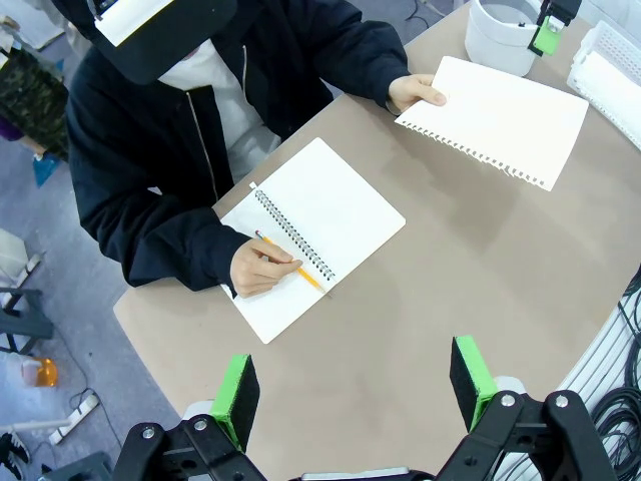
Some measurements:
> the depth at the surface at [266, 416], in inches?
Depth: 19.3in.
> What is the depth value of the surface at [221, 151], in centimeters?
The surface at [221, 151] sits about 61.9cm away.
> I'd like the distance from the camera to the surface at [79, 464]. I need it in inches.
It's 45.5in away.
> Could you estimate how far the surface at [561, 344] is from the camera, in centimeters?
Roughly 44.5cm from the viewpoint.
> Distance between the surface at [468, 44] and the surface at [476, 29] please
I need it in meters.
roughly 0.056m
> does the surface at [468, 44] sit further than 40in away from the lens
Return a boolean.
false
